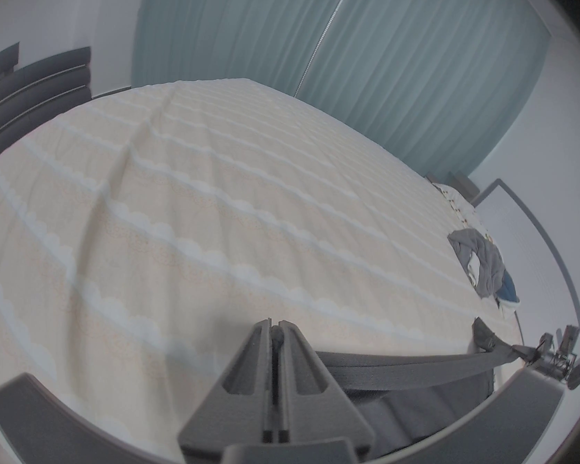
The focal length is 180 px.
Point column 334, row 305 has a depth from the camera of 17.4 cm.
Subtracting the depth of point column 300, row 184 from that of point column 291, row 131 gives 15.2 cm.
Ranking point column 324, row 130 and point column 394, row 276 by depth, the farther comes out as point column 324, row 130.
Between point column 219, row 96 and point column 292, row 183, the one more in the foreground is point column 292, row 183.
A straight line from point column 394, row 276 to point column 219, row 96 would be 62.9 cm long.
The distance separating point column 300, row 184 and point column 324, row 130 is roughly 43.2 cm.
